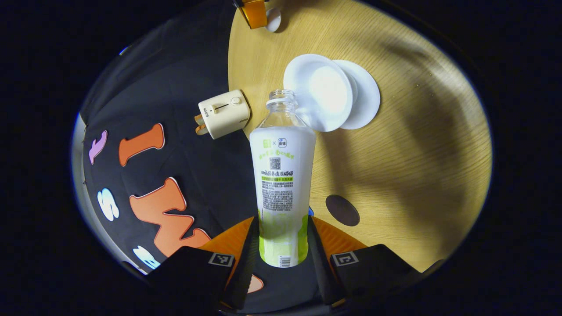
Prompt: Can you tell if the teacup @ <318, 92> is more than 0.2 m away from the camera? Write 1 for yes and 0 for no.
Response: 0

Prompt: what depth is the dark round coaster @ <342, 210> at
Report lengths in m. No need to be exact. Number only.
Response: 0.29

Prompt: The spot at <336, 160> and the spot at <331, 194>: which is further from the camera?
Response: spot at <331, 194>

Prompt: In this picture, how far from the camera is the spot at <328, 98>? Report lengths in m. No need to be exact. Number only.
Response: 0.13

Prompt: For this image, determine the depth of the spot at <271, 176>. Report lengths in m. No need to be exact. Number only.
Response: 0.10

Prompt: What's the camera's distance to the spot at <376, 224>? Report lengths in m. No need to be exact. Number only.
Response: 0.20

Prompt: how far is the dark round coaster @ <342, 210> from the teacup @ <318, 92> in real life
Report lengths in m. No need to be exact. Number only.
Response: 0.29

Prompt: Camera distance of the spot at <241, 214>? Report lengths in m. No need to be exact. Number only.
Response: 0.55

